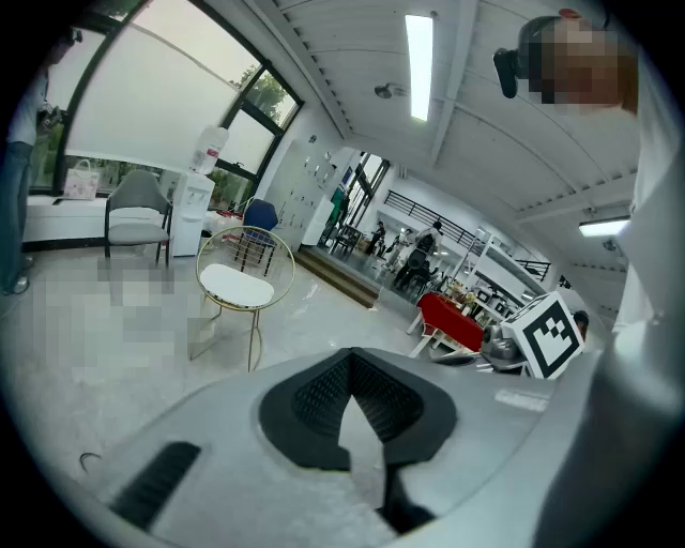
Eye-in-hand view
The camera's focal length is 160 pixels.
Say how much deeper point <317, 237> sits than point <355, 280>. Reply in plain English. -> About 1.5 feet.
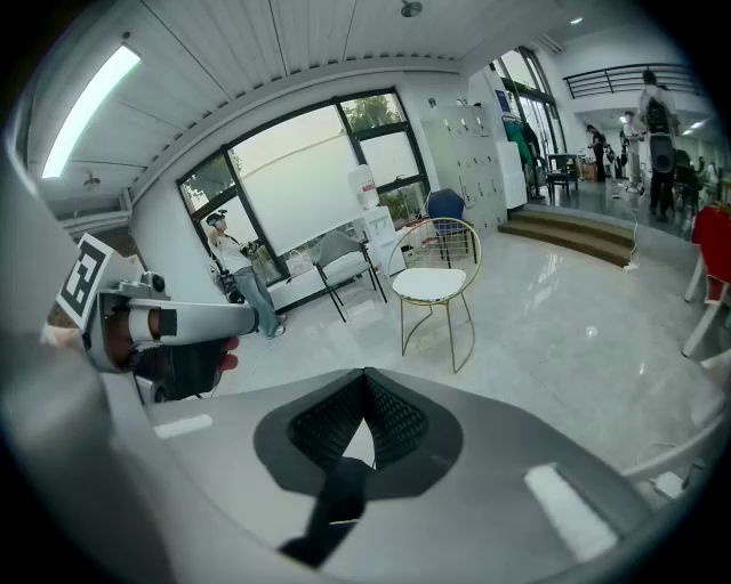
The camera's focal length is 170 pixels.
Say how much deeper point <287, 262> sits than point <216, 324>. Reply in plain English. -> About 7.4 feet.
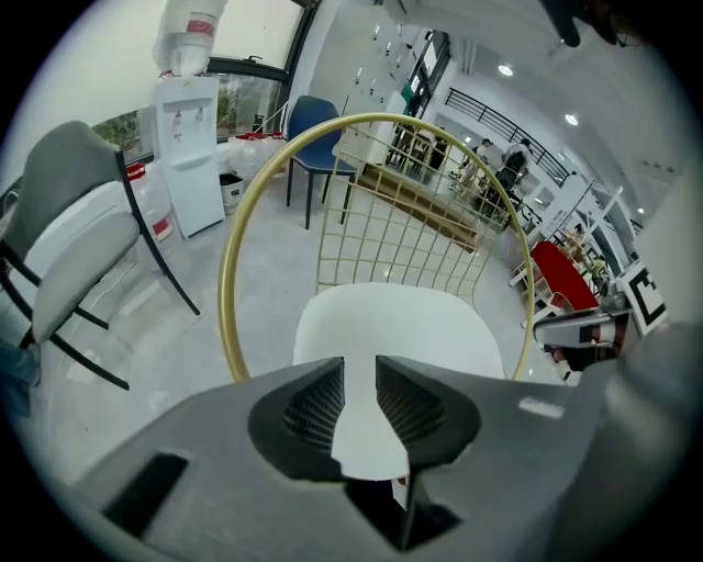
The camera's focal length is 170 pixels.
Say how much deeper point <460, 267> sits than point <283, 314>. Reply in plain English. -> About 2.6 feet.
